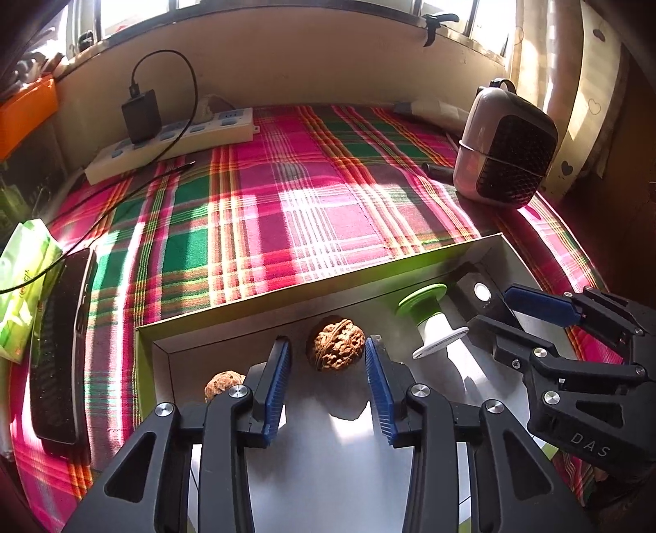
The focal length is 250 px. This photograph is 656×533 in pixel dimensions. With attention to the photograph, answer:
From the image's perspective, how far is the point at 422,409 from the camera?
7.0 centimetres

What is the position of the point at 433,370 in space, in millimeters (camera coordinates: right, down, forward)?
(62, 54, 132)

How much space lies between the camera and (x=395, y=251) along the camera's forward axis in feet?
0.60

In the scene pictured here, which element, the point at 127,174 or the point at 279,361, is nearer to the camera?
the point at 279,361

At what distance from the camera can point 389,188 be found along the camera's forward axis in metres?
0.23

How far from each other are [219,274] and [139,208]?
0.14 meters

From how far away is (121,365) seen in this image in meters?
0.11

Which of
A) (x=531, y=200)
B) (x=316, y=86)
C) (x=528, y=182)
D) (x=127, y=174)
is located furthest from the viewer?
(x=316, y=86)

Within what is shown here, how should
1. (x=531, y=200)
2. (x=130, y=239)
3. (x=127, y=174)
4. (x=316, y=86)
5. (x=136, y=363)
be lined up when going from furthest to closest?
1. (x=316, y=86)
2. (x=531, y=200)
3. (x=127, y=174)
4. (x=130, y=239)
5. (x=136, y=363)

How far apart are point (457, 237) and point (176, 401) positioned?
0.24m

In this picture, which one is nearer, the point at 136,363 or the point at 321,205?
the point at 136,363

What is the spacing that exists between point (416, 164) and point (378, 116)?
0.17 metres

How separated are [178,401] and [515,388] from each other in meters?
0.21

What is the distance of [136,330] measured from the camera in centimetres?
9.5

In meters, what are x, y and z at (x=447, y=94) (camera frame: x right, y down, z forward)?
(0.255, -0.394, 0.387)

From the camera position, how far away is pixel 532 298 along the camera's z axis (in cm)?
12.4

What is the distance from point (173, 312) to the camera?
138 mm

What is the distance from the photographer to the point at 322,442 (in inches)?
4.19

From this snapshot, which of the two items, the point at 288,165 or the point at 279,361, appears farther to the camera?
the point at 288,165

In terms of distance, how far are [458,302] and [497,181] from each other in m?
0.16

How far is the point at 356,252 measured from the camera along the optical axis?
0.586ft

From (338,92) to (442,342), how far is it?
0.45 meters

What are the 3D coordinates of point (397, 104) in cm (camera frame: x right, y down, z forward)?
(13.1, -32.6, 37.8)
